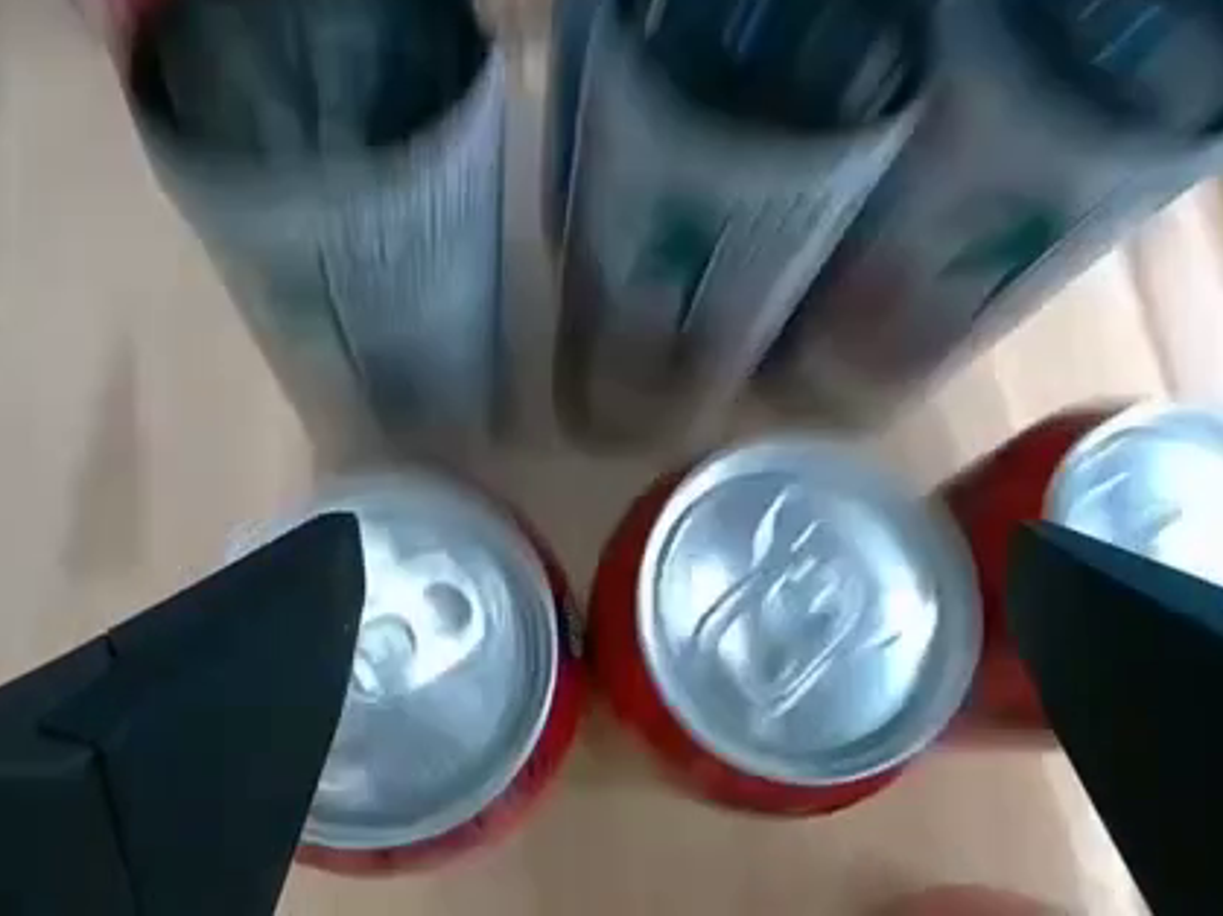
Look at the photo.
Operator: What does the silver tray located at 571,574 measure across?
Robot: not in view
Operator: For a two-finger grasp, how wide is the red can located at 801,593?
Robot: ~5.7 cm
